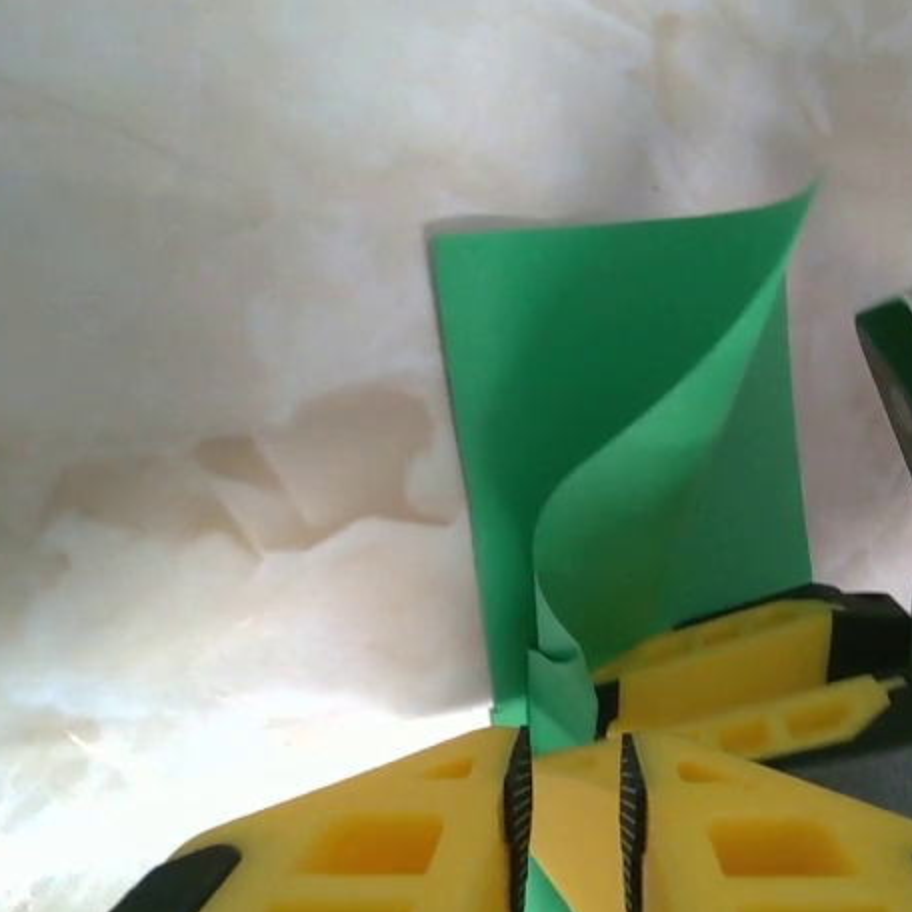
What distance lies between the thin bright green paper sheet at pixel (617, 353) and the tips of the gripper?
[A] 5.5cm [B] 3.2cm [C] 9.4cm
C
